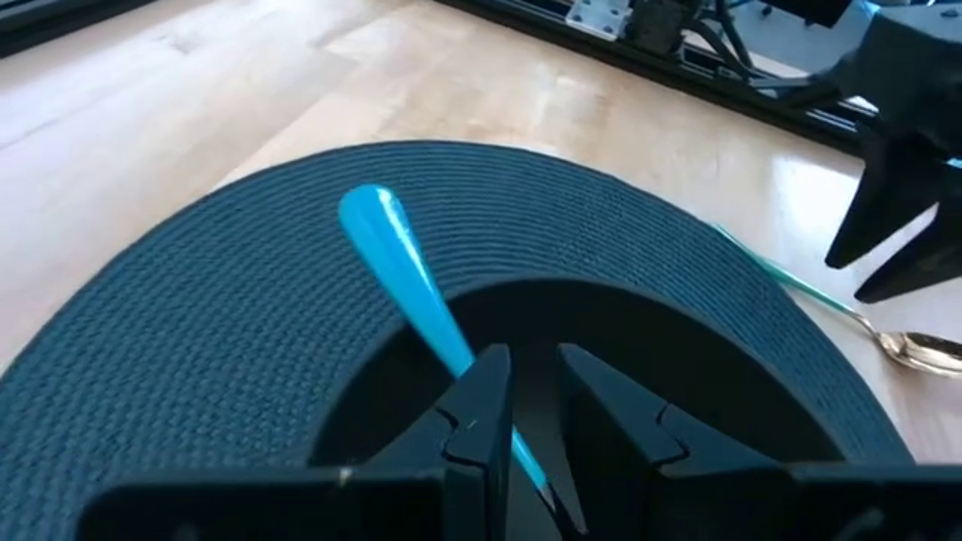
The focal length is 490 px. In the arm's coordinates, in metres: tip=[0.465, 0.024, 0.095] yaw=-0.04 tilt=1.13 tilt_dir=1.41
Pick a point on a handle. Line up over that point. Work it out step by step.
Handle: at (376, 226)
Where the gripper would land: (452, 500)
Offset right in the picture ≈ -0.039 m
Offset up in the picture ≈ 0.035 m
Picture right, in the arm's axes = (cos(yaw), sin(yaw)) = (cos(-0.04), sin(-0.04)) = (0.999, -0.040)
Picture up, in the arm's axes = (-sin(yaw), cos(yaw)) = (0.040, 0.999)
Move = offset right · picture right + offset up · picture up = -0.039 · (0.999, -0.040) + 0.035 · (0.040, 0.999) = (-0.038, 0.037) m
New position = tip + move = (0.465, 0.024) + (-0.038, 0.037) = (0.427, 0.061) m
Length of the move = √((-0.038)² + 0.037²) = 0.053 m
Lined up already (within 0.02 m)? 0.053 ≥ 0.02, so no
